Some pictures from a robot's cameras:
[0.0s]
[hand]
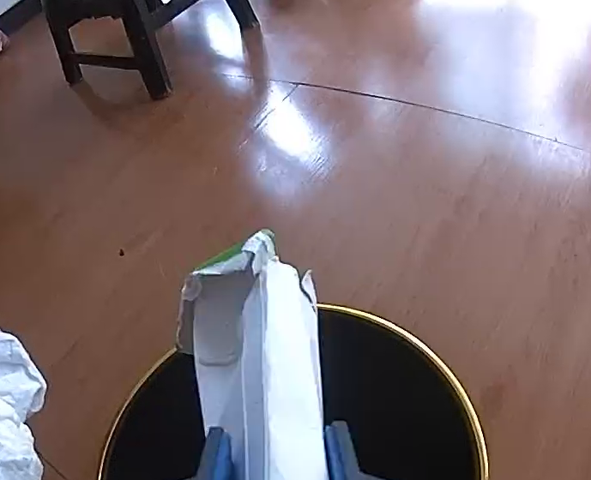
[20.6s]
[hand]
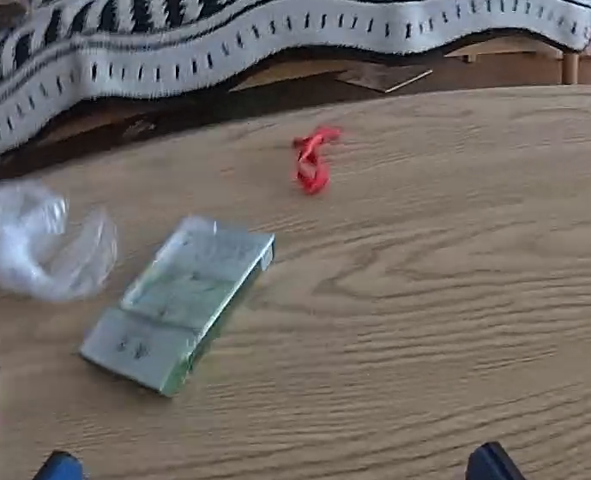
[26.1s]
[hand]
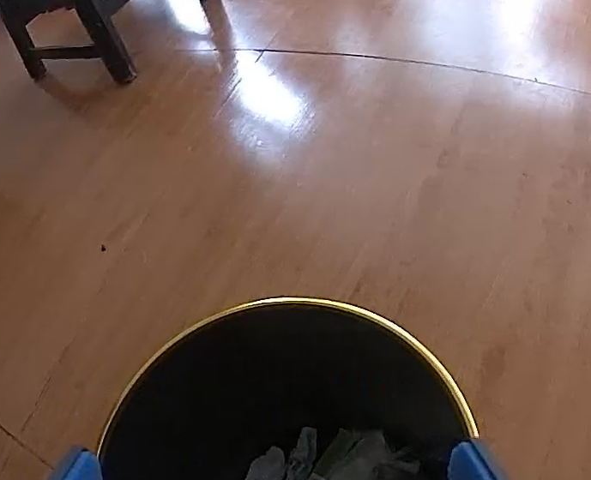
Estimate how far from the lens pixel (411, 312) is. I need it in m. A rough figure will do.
0.60 m
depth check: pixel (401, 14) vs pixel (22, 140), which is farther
pixel (22, 140)
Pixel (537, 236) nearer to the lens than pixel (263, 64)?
yes
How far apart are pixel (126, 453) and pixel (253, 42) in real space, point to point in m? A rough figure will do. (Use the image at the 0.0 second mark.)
1.09 m
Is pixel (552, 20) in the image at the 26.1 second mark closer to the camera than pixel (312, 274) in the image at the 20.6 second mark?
no
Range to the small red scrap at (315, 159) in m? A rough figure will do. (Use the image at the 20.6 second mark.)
0.33 m
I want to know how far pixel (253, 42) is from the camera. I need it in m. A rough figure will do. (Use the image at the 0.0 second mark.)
1.22 m
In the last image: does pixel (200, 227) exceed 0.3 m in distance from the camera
yes
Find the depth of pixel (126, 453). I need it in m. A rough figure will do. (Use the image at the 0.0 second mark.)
0.33 m
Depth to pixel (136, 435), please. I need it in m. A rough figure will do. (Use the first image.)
0.35 m
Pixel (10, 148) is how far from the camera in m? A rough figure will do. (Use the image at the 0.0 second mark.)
1.19 m
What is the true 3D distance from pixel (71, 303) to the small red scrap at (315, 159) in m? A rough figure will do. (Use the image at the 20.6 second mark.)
0.17 m
